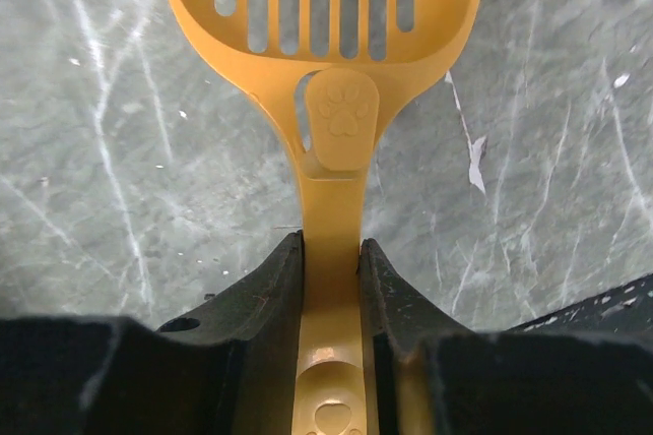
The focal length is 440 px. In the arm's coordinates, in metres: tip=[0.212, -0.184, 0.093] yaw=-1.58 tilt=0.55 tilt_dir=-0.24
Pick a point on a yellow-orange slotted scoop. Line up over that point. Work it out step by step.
Yellow-orange slotted scoop: at (362, 88)
Going straight down, the gripper lands at: (335, 245)
Gap right in the picture ≈ 0.006 m
Gap up in the picture ≈ 0.054 m
Picture right, in the arm's axes = (cos(yaw), sin(yaw)) = (cos(-1.58), sin(-1.58)) = (-0.009, -1.000)
Picture up, in the arm's axes = (-sin(yaw), cos(yaw)) = (1.000, -0.009)
Move = gap right × picture right + gap up × picture up = 0.006 × (-0.009, -1.000) + 0.054 × (1.000, -0.009) = (0.054, -0.006) m
New position = tip + move = (0.212, -0.184) + (0.054, -0.006) = (0.266, -0.190) m
Length of the move = √(0.054² + (-0.006)²) = 0.054 m
Lined up already (within 0.02 m)? 0.054 ≥ 0.02, so no
